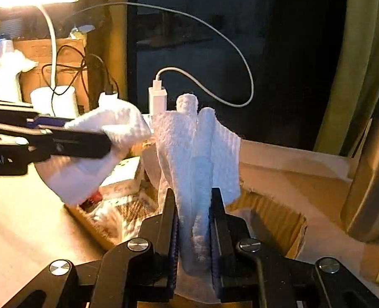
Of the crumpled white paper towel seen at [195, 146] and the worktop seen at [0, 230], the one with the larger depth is the worktop.
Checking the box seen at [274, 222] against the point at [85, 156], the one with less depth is the point at [85, 156].
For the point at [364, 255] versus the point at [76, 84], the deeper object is the point at [76, 84].
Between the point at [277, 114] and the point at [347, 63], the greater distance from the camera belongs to the point at [277, 114].
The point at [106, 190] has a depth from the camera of 0.284 metres.
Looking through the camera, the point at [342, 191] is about 0.343 metres away.
